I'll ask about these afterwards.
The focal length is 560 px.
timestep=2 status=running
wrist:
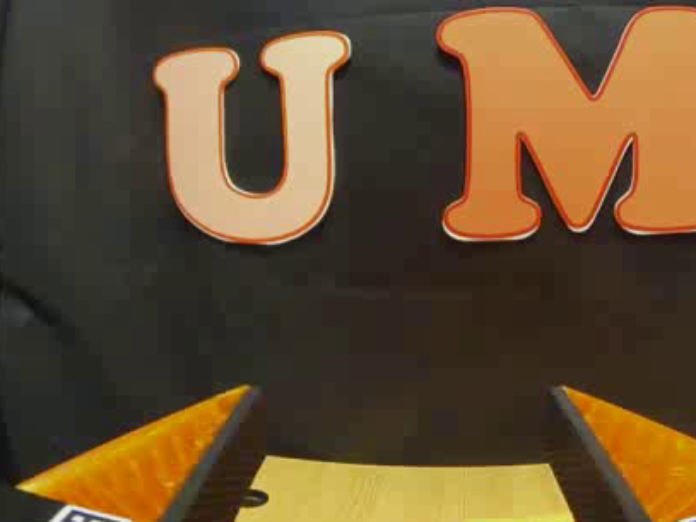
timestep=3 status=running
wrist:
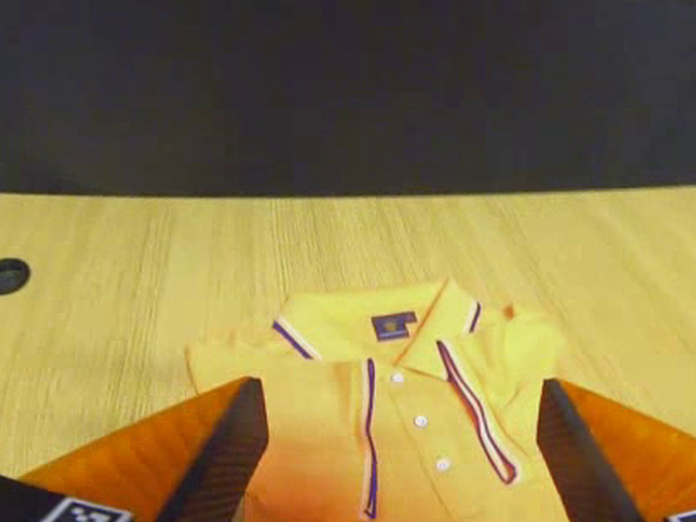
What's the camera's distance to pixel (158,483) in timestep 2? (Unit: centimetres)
~10.6 cm
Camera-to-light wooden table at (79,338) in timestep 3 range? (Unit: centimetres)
~44.6 cm
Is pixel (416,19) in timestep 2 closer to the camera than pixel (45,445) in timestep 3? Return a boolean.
False
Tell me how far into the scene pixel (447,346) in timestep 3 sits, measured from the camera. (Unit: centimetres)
~45.5 cm
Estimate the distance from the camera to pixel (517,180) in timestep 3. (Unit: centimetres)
~63.5 cm
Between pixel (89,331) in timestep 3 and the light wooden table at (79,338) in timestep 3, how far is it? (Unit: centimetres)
~1.2 cm
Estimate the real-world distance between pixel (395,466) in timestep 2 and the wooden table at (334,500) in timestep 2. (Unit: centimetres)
~12.5 cm
